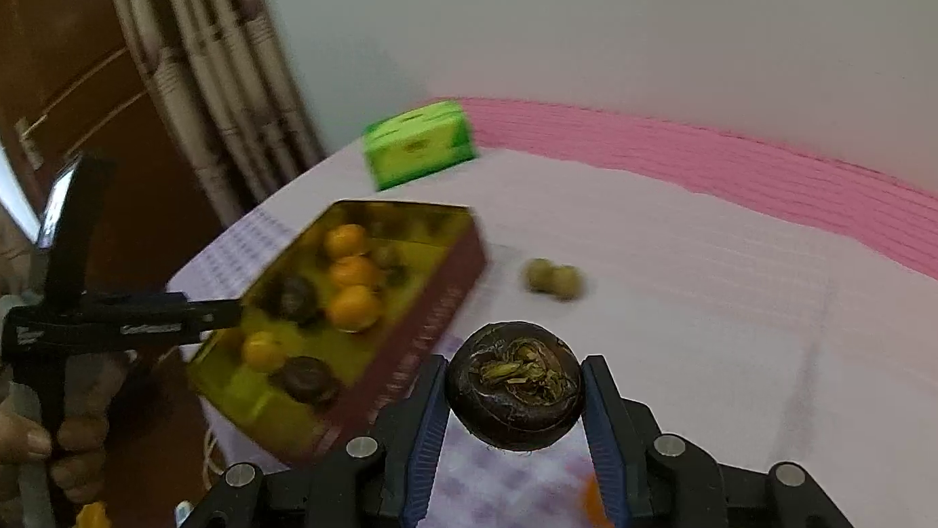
Query: Could you tell me whether the dark brown round fruit near (515, 385) would fit into a gap 1.7cm wide?
Result: No
Query: how far away is the green tissue box near (424, 140) from the dark brown round fruit near (515, 385)
Result: Around 42.9cm.
Query: Range to the dark brown round fruit near (515, 385)?
Result: Maybe 10.2cm.
